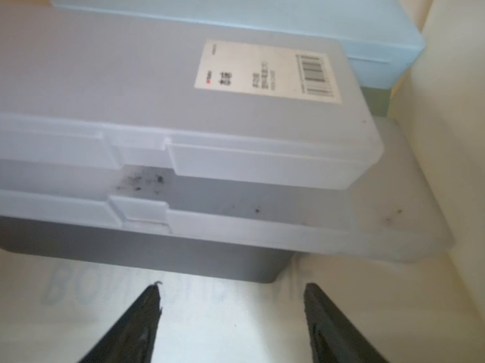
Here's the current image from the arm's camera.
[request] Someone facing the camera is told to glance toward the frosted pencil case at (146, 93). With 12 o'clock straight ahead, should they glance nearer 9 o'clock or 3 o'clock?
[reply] 3 o'clock.
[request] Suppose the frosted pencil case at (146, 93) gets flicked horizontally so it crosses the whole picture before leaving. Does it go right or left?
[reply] Right.
